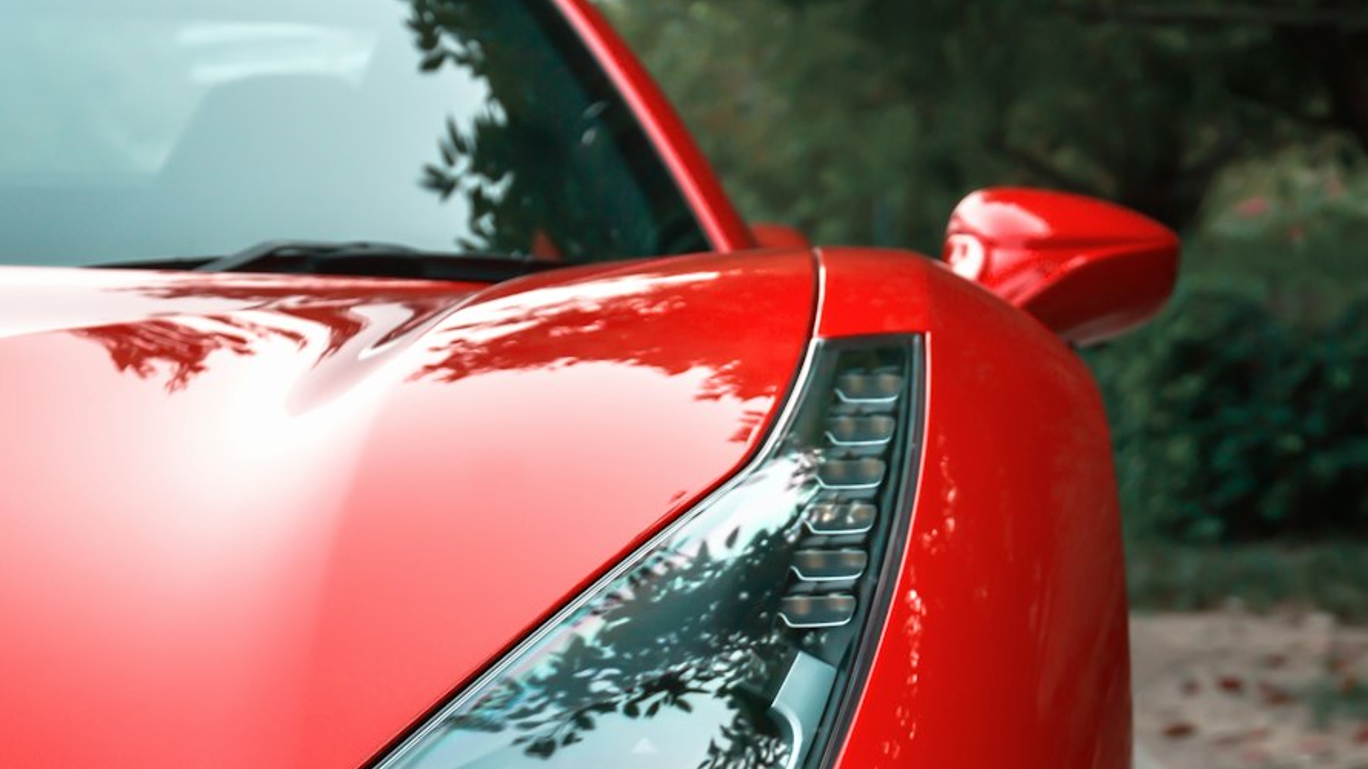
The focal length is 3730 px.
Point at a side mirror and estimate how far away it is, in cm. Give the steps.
Pixel: (1064, 260)
Edges: (947, 228), (1173, 288)
Apparent span = √((1173 - 947)² + (288 - 228)²) = 234 px
True span ≈ 24.3 cm
Depth = focal length × true span / apparent span = 3730 × 24.3 / 234 = 387.3 cm
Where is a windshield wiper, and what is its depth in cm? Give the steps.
Pixel: (354, 260)
Edges: (110, 260), (567, 260)
Apparent span = 567 - 110 = 457 px
True span ≈ 45.9 cm
Depth = focal length × true span / apparent span = 3730 × 45.9 / 457 = 374.6 cm
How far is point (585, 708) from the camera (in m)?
2.821
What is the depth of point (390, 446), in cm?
300.7
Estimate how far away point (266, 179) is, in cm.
385.4
